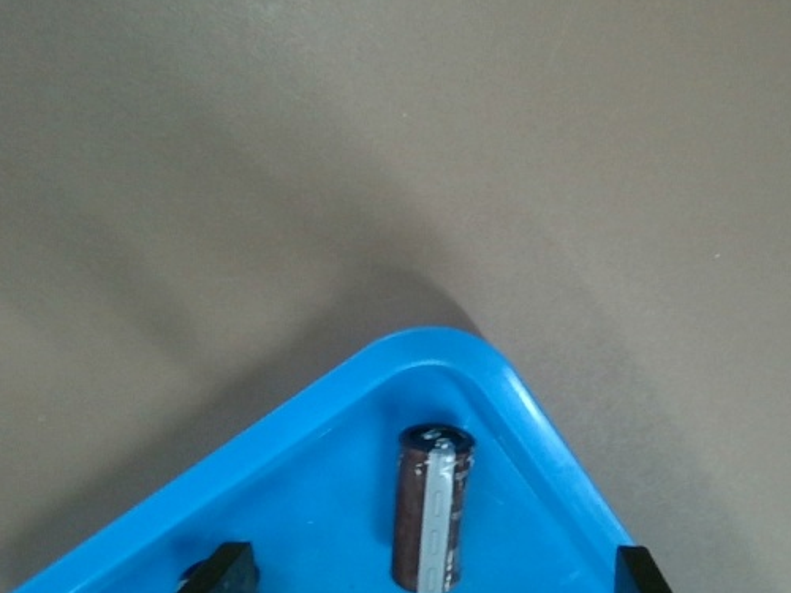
The axial distance from the jaws to the dark cylindrical electrolytic capacitor seen at (434,462) is 5.9 centimetres.
The lateral shift required before the jaws line up with the dark cylindrical electrolytic capacitor seen at (434,462) is 0.4 centimetres left.
The end-effector-frame vertical offset from the gripper line to the dark cylindrical electrolytic capacitor seen at (434,462) comes out to 1.5 centimetres up.
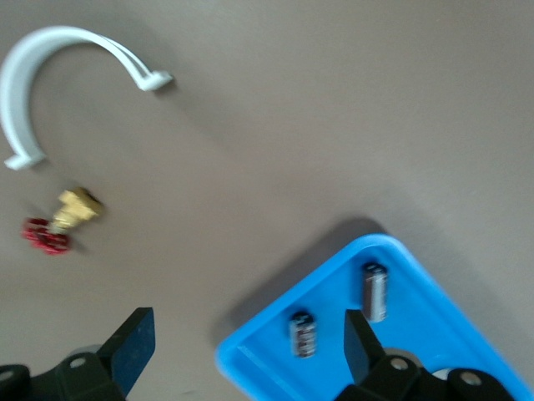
The axial distance from the jaws to the white curved plastic clip is 16.8 centimetres.
The lateral shift required before the jaws line up with the dark cylindrical electrolytic capacitor seen at (375,273) is 12.4 centimetres right.
The end-effector-frame vertical offset from the gripper line to the white curved plastic clip comes out to 19.3 centimetres up.
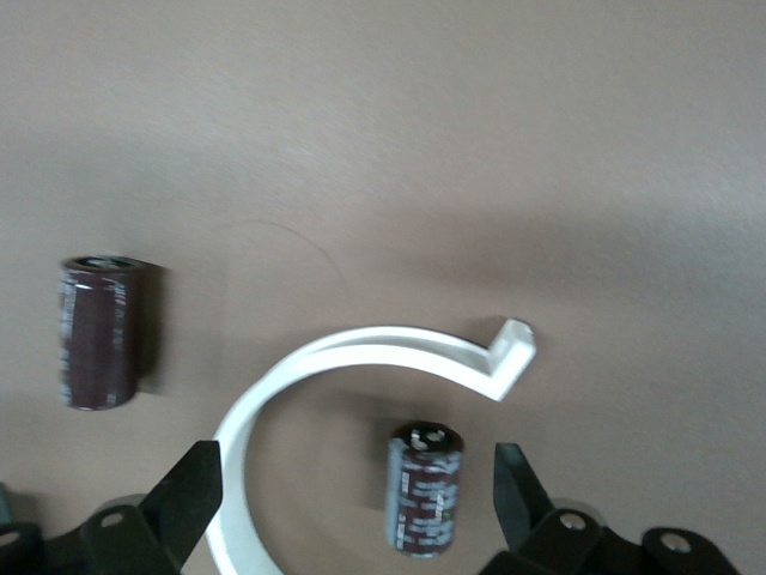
The axial distance from the jaws to the dark brown capacitor seen at (99,286) is 2.8 centimetres.
The lateral shift required before the jaws line up with the white curved plastic clip is 4.8 centimetres right.
The end-effector-frame vertical offset from the gripper line to the dark brown capacitor seen at (99,286) comes out to 6.2 centimetres up.
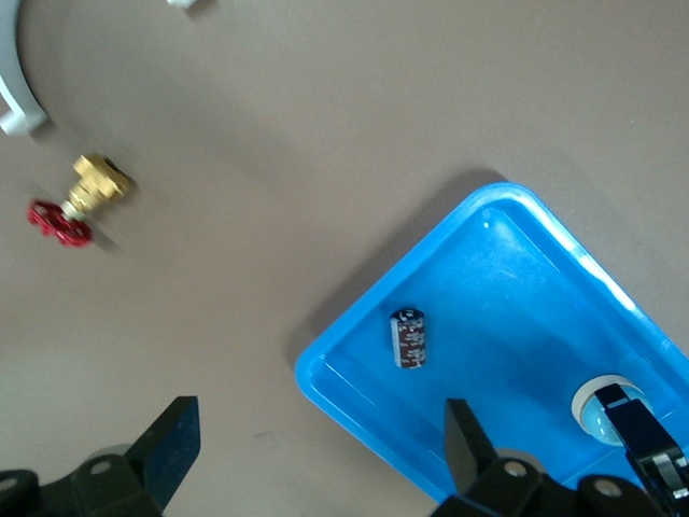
The axial distance from the jaws to the white curved plastic clip seen at (25,115) is 17.8 centimetres.
The lateral shift required before the jaws line up with the white curved plastic clip seen at (25,115) is 24.6 centimetres left.
The end-effector-frame vertical offset from the gripper line to the white curved plastic clip seen at (25,115) comes out to 16.4 centimetres up.
